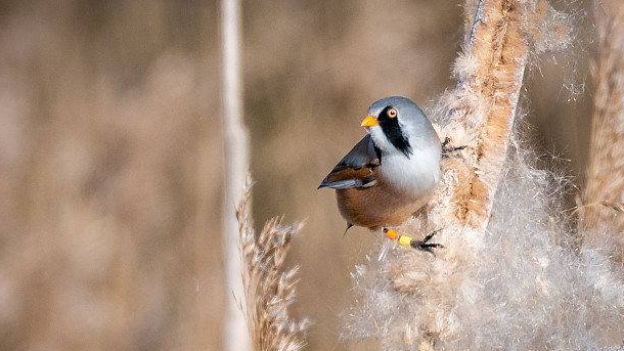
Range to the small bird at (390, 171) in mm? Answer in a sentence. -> The depth is 334 mm.
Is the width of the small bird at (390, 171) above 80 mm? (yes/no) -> no
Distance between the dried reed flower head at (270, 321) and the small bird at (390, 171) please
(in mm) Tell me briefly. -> About 93 mm.
